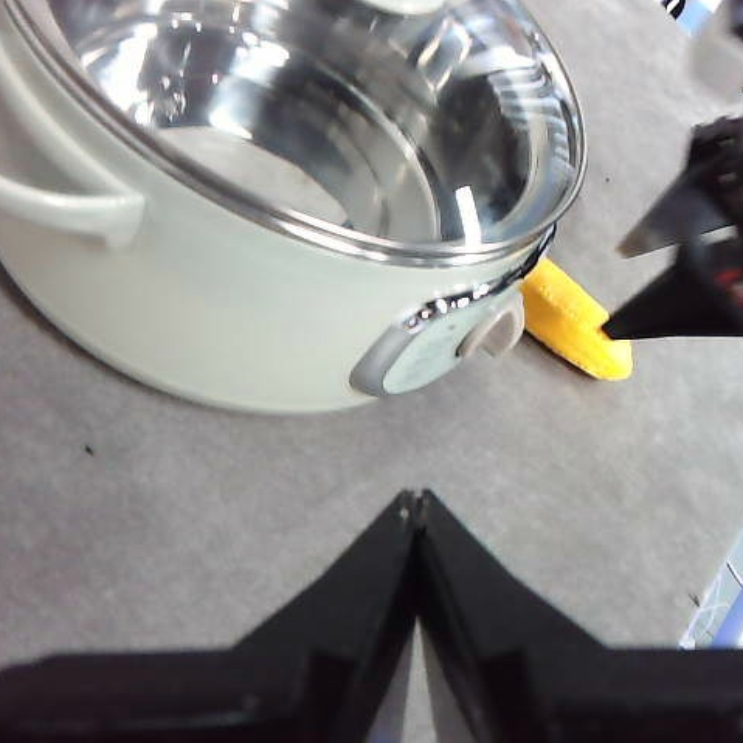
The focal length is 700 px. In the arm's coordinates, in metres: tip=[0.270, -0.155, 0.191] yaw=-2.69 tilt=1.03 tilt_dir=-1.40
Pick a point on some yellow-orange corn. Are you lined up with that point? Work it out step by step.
Yellow-orange corn: pixel (574, 326)
Spot straight below the gripper: (212, 696)
Gap right in the picture ~ 0.180 m
Gap up in the picture ~ 0.217 m
Picture right, in the arm's axes = (cos(yaw), sin(yaw)) = (cos(-2.69), sin(-2.69)) = (-0.900, -0.436)
Picture up, in the arm's axes = (-sin(yaw), cos(yaw)) = (0.436, -0.900)
Move = gap right * picture right + gap up * picture up = 0.180 * (-0.900, -0.436) + 0.217 * (0.436, -0.900) = (-0.067, -0.274) m
Goal = tip + move = (0.270, -0.155) + (-0.067, -0.274) = (0.203, -0.429) m
Length of the move = sqrt((-0.067)**2 + (-0.274)**2) = 0.282 m
Lined up (within 0.02 m)? 0.282 >= 0.02, so no
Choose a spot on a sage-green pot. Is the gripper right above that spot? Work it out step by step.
Sage-green pot: pixel (203, 295)
Spot straight below the gripper: (212, 696)
Gap right in the picture ~ -0.041 m
Gap up in the picture ~ 0.106 m
Picture right, in the arm's axes = (cos(yaw), sin(yaw)) = (cos(-2.69), sin(-2.69)) = (-0.900, -0.436)
Picture up, in the arm's axes = (-sin(yaw), cos(yaw)) = (0.436, -0.900)
Move = gap right * picture right + gap up * picture up = -0.041 * (-0.900, -0.436) + 0.106 * (0.436, -0.900) = (0.083, -0.078) m
Goal = tip + move = (0.270, -0.155) + (0.083, -0.078) = (0.353, -0.233) m
Length of the move = sqrt(0.083**2 + (-0.078)**2) = 0.114 m
Lined up (within 0.02 m)? 0.114 >= 0.02, so no
